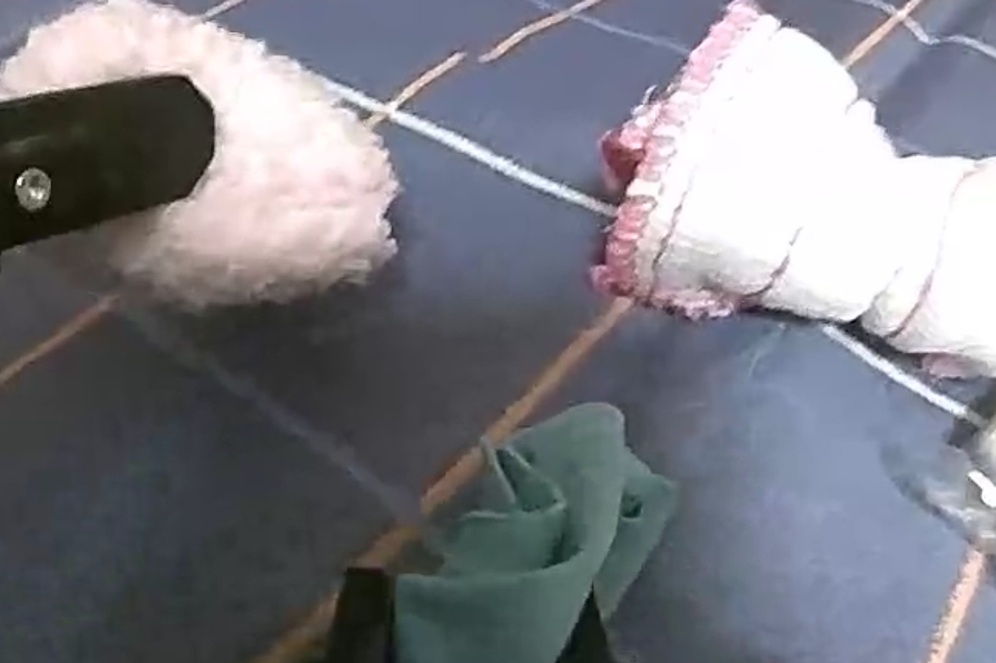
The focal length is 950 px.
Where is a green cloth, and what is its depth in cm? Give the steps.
Location: (561, 518)
Edges: (411, 574), (559, 656)
Size in pixels = √((559 - 411)² + (656 - 574)²) = 169 px
Real size ≈ 2.0 cm
Depth = focal length · real size / size in pixels = 950 · 2.0 / 169 = 11.2 cm
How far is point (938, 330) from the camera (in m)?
0.16
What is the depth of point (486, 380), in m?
0.18
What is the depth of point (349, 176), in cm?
14.7
